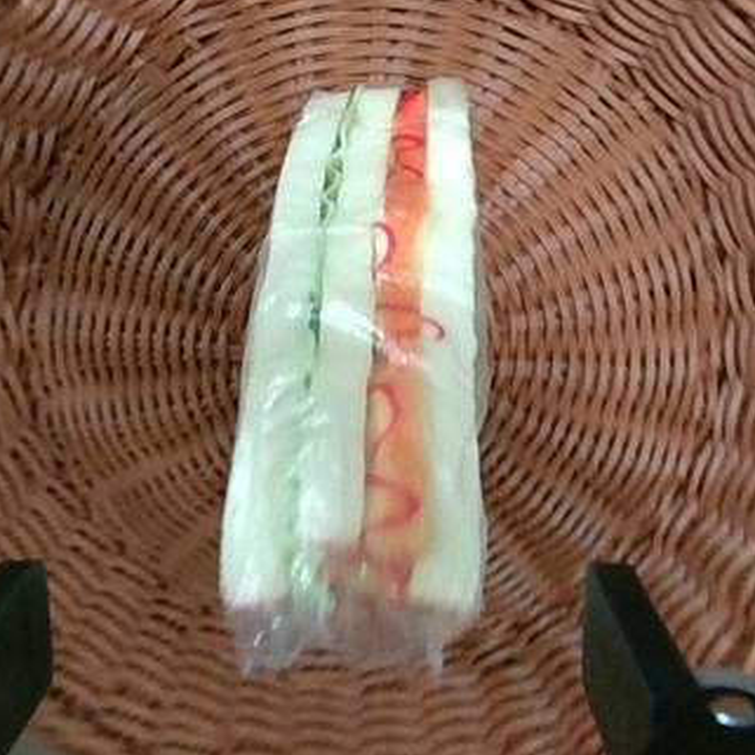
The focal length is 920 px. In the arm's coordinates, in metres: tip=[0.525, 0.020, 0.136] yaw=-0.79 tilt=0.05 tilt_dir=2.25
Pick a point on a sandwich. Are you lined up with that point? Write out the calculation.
Sandwich: at (351, 379)
Going straight down, the gripper lands at: (329, 558)
Gap right in the picture ≈ 0.003 m
Gap up in the picture ≈ 0.027 m
Picture right, in the arm's axes = (cos(yaw), sin(yaw)) = (cos(-0.79), sin(-0.79)) = (0.704, -0.710)
Picture up, in the arm's axes = (-sin(yaw), cos(yaw)) = (0.710, 0.704)
Move = gap right × picture right + gap up × picture up = 0.003 × (0.704, -0.710) + 0.027 × (0.710, 0.704) = (0.021, 0.017) m
Goal = tip + move = (0.525, 0.020) + (0.021, 0.017) = (0.546, 0.037) m
Length of the move = √(0.021² + 0.017²) = 0.027 m
Lined up (within 0.02 m)? 0.027 ≥ 0.02, so no
